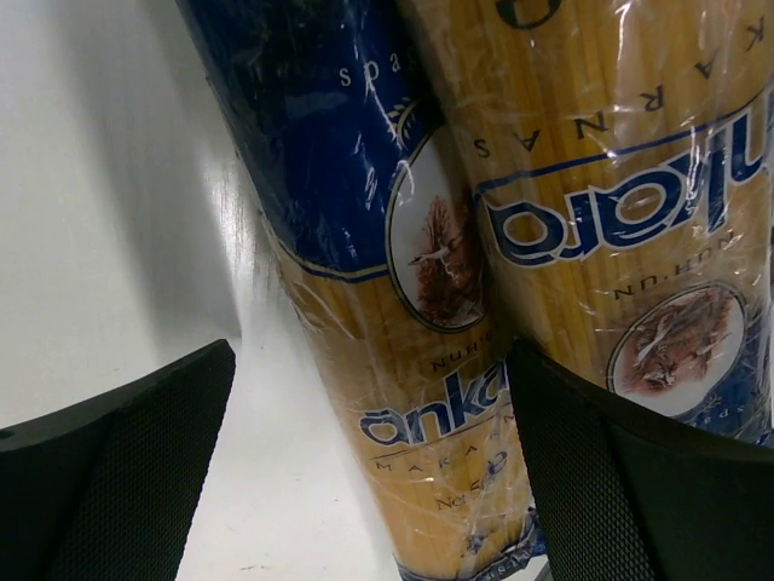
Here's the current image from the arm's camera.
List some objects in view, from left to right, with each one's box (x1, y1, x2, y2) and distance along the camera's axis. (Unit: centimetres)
- spaghetti pasta package: [181, 0, 541, 581], 9.4 cm
- spaghetti pasta package: [403, 0, 774, 441], 8.6 cm

